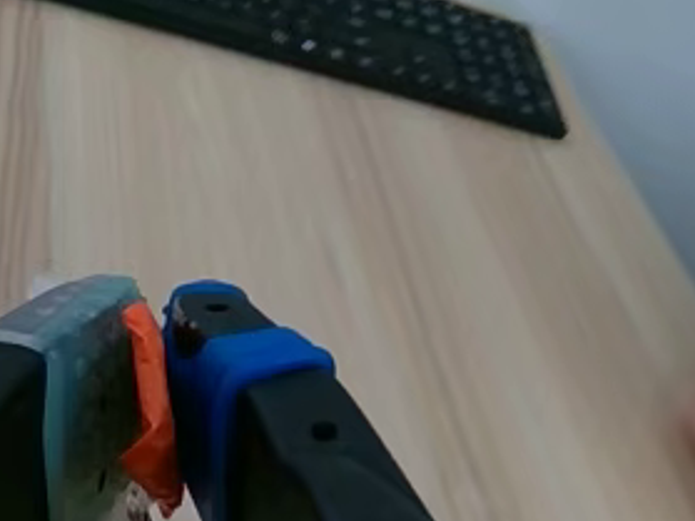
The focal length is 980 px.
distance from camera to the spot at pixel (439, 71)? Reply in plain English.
In this image, the depth of the spot at pixel (439, 71) is roughly 63.6 cm.

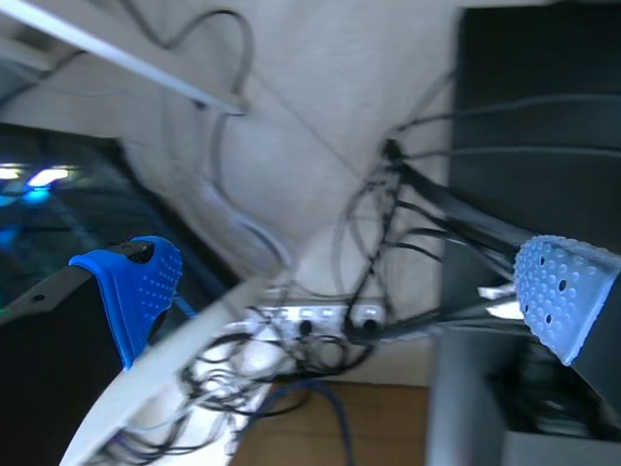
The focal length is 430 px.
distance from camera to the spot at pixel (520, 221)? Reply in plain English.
In this image, the depth of the spot at pixel (520, 221) is roughly 32.4 cm.

